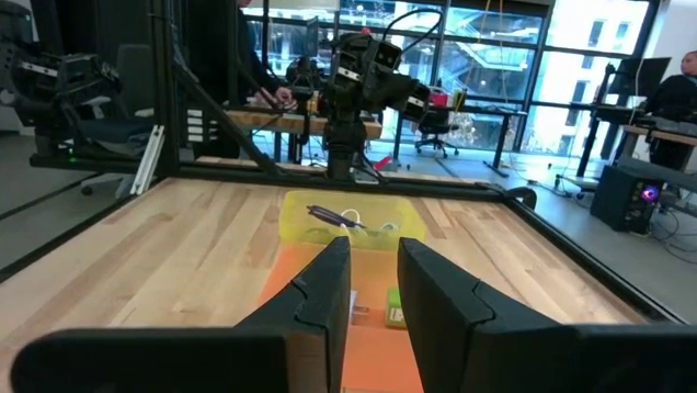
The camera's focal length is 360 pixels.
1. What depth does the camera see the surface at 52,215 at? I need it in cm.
I'd say 233 cm.
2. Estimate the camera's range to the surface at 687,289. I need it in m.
About 2.27 m.
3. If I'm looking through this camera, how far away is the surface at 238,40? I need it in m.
1.81 m from the camera.
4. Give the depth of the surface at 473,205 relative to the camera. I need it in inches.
I'd say 30 in.
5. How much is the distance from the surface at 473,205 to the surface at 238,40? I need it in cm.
Looks like 157 cm.
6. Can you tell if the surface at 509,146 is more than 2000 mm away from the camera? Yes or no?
yes
